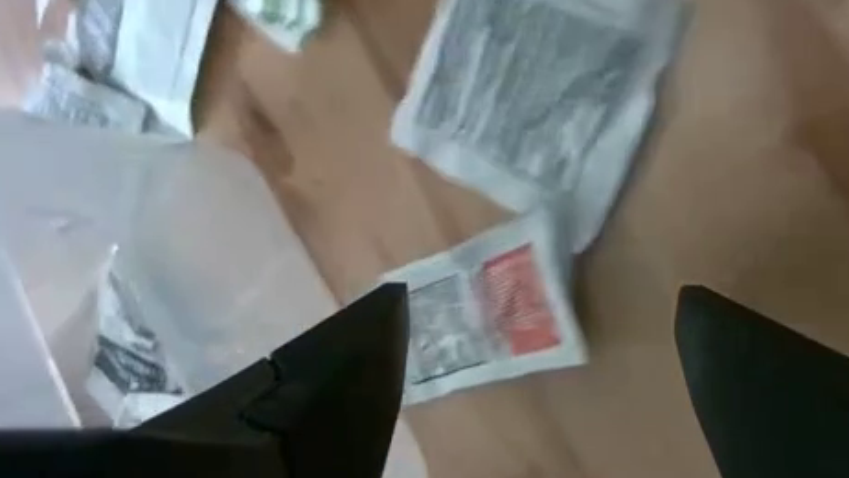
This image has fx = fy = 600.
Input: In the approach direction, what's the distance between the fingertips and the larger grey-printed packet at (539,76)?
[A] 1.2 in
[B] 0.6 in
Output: A
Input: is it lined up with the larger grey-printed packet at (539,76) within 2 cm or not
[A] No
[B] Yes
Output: A
